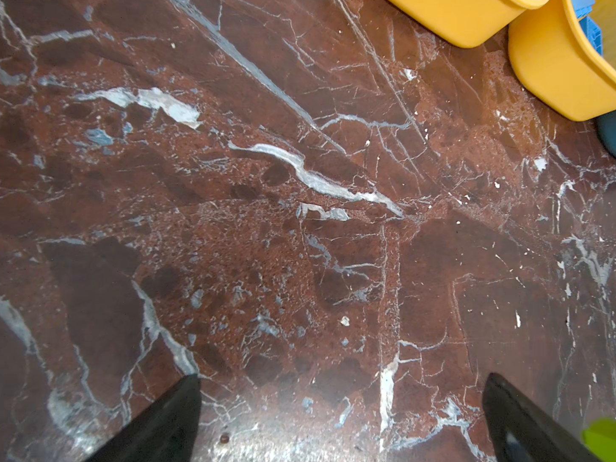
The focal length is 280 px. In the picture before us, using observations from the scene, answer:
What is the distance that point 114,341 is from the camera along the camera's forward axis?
145 millimetres

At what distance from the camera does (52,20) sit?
0.160 meters

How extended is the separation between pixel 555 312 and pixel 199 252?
0.310 metres

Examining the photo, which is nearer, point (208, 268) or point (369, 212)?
point (208, 268)

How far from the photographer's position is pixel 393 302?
0.193 m

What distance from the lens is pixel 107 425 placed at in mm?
140

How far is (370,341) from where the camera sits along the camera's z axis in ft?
0.602

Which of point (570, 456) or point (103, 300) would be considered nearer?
point (570, 456)

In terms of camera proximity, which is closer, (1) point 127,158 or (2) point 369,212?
(1) point 127,158

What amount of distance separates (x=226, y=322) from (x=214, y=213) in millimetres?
56

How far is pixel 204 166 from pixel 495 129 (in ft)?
0.863

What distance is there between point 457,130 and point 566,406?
0.252m

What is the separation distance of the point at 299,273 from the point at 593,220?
350mm

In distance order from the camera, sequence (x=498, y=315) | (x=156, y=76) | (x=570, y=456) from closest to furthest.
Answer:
1. (x=570, y=456)
2. (x=156, y=76)
3. (x=498, y=315)

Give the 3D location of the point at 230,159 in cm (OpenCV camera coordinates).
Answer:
(-4.5, -4.0, 17.5)

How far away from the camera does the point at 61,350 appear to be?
0.458ft

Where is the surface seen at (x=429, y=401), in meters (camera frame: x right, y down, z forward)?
(0.085, 0.111, 0.190)

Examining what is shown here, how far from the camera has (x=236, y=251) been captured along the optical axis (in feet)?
0.551

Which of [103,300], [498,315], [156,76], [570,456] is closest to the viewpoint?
[570,456]

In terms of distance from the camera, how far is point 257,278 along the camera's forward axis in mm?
169

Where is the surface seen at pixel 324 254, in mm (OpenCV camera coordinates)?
(11, 14, 184)

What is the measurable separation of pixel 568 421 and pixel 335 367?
23.6 centimetres

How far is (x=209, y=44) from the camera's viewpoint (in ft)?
0.601
